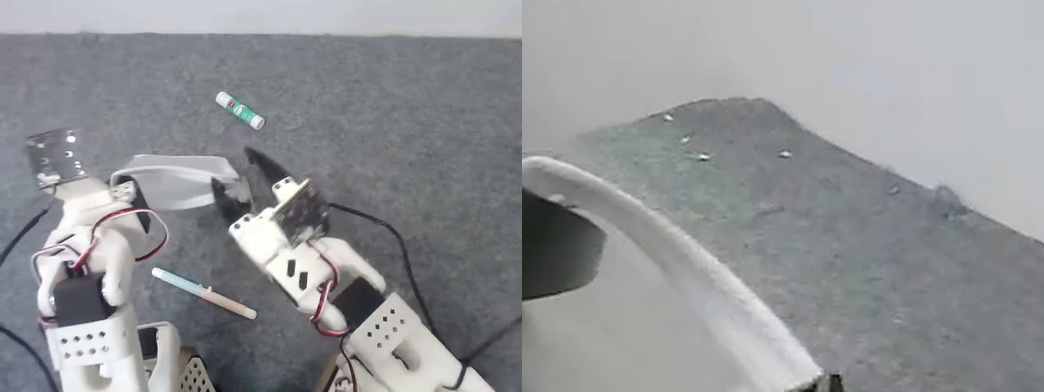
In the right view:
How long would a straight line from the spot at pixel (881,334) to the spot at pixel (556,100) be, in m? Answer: 0.948 meters or so.
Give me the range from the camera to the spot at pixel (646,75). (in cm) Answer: Depth: 102.2 centimeters.
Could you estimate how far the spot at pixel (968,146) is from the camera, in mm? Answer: 605 millimeters, roughly.
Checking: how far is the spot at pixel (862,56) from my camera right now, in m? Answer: It's roughly 0.684 meters from the lens.
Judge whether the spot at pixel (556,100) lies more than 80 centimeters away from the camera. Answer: Yes
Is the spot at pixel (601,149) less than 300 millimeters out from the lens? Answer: No
